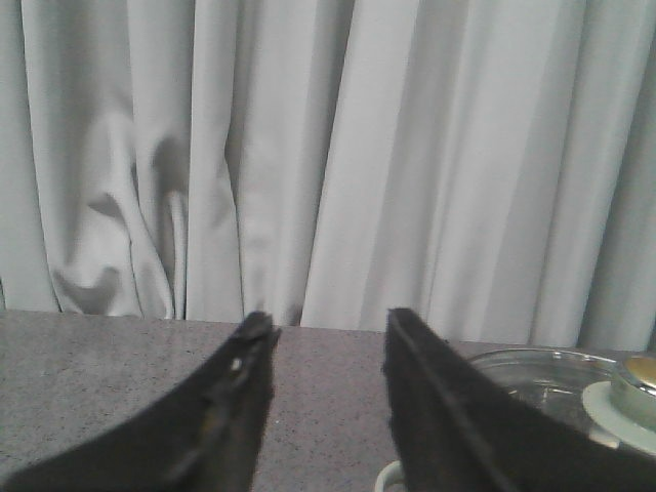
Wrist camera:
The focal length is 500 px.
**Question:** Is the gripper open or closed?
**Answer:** It is open

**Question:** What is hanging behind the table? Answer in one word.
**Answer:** Curtain

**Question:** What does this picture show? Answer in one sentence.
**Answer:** Two blurry black gripper fingers reach over a speckled tabletop with a round metal pan and pale round items at the right, in front of a light grey curtain.

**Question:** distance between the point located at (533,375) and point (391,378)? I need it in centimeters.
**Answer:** 32.3cm

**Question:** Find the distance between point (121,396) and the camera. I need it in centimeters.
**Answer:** 51.5cm

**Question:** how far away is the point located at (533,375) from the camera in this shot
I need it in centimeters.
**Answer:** 38.9cm

